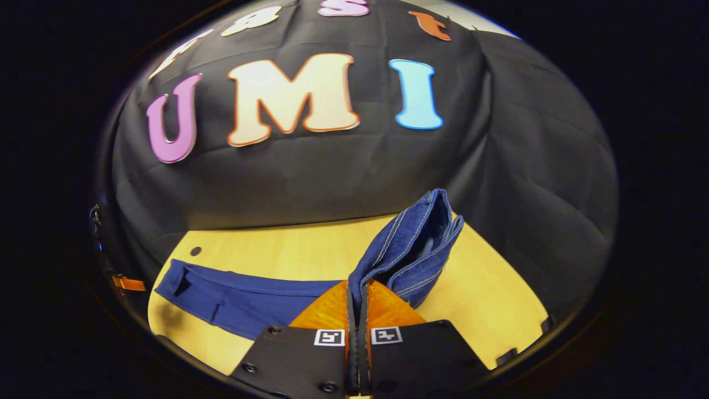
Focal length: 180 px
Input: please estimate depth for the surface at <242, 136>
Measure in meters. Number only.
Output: 0.376
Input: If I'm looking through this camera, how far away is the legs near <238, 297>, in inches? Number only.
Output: 12.1
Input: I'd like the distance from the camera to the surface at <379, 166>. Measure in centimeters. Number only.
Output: 53.9
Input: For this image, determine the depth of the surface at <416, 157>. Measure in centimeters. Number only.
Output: 55.3
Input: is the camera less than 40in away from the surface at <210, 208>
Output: yes
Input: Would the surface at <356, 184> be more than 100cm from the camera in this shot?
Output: no
